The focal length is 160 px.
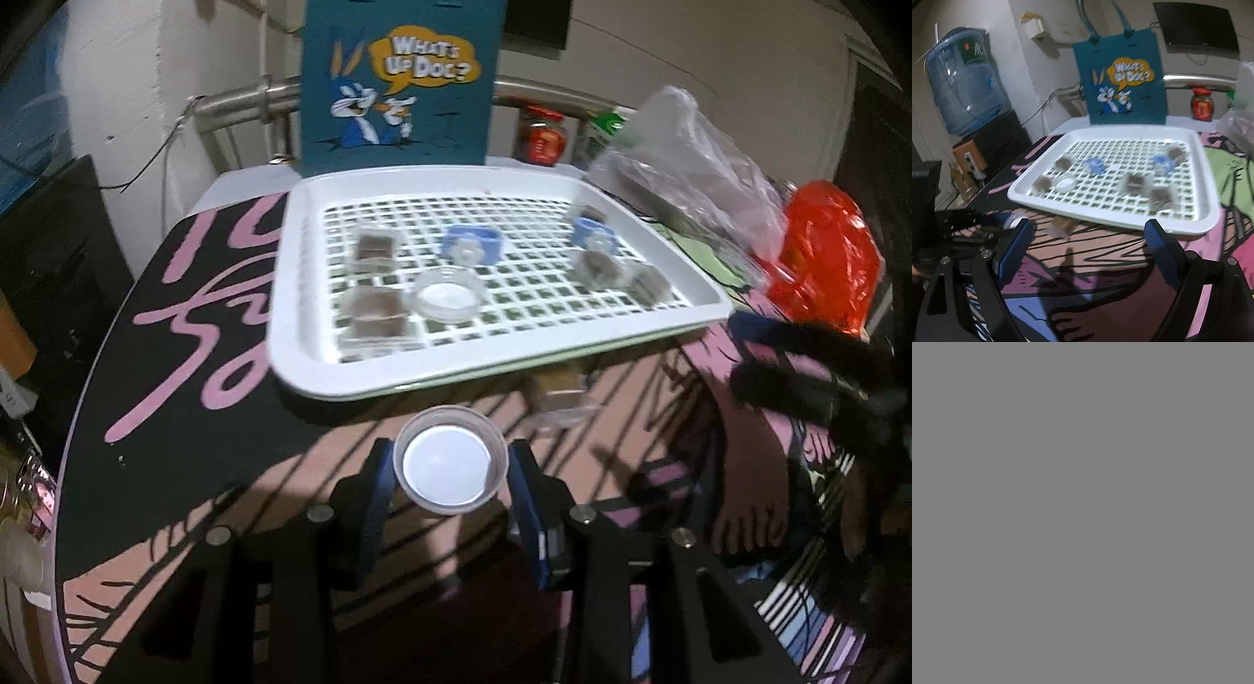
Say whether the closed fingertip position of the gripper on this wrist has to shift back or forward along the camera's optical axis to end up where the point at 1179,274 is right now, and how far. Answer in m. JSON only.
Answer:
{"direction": "back", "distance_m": 0.070}

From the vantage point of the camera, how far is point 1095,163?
0.913ft

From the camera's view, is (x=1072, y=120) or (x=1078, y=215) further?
(x=1072, y=120)

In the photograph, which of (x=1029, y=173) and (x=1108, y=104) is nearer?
(x=1029, y=173)

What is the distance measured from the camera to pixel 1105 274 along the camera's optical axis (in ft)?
0.481

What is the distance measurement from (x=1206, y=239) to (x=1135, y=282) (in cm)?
9.8

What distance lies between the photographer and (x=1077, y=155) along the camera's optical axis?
357 millimetres

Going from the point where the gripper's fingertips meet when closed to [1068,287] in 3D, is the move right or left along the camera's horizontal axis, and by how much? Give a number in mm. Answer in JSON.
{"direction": "left", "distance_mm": 22}

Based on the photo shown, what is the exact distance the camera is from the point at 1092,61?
421 mm

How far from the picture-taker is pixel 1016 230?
0.096 metres

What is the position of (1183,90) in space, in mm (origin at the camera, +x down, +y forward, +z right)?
(-290, 441, 353)

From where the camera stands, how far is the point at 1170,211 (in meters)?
0.176

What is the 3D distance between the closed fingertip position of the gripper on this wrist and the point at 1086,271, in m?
0.076

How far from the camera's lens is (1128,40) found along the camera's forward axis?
336 millimetres

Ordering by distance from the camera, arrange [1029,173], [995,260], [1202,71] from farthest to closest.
[1202,71] > [1029,173] > [995,260]

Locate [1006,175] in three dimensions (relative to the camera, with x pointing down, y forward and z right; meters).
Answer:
(0.010, 0.395, -0.203)

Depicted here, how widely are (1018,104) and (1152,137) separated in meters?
0.538

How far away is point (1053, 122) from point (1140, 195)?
527 millimetres

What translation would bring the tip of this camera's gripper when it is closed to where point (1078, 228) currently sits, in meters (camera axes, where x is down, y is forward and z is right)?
(0.037, 0.082, -0.011)

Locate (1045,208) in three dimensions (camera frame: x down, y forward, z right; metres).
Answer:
(0.049, 0.207, -0.050)

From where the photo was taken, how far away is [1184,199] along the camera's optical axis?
0.602 feet

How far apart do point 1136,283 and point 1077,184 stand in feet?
0.593

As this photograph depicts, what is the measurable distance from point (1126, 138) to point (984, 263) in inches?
14.04

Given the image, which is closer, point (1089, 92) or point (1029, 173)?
point (1029, 173)

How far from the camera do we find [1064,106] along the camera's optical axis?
0.690m

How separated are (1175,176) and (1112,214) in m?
0.131

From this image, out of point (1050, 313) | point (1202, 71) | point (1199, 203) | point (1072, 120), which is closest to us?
point (1050, 313)
